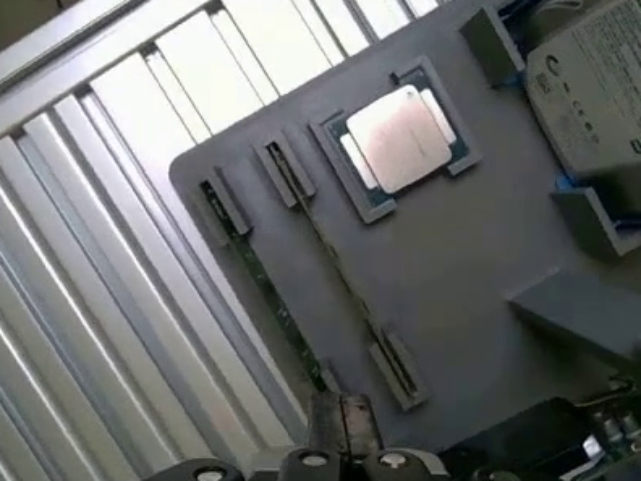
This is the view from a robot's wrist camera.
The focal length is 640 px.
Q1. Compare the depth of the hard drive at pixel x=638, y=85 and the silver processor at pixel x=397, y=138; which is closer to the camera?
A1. hard drive

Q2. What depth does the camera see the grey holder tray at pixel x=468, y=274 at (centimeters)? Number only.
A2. 32.2

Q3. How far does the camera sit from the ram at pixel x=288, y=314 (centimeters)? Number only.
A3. 31.9

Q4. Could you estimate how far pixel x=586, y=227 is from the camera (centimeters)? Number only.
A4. 30.4

